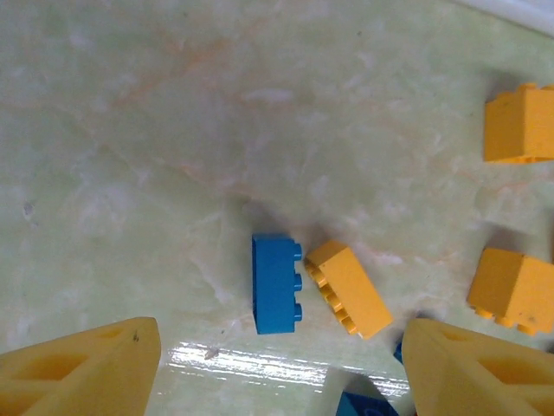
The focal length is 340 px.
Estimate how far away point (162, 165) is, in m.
0.192
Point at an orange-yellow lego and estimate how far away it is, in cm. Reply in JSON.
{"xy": [520, 116], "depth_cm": 19.3}
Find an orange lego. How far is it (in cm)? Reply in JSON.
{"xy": [333, 266], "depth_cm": 17.5}
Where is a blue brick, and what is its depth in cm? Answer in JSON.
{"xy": [275, 282], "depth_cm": 17.2}
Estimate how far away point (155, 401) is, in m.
0.194
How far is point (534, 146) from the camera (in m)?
0.191
